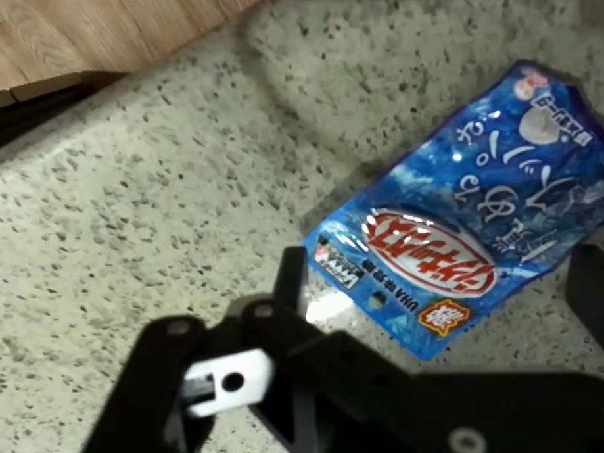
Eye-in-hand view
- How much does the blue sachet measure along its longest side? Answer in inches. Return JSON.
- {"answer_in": 4.6}
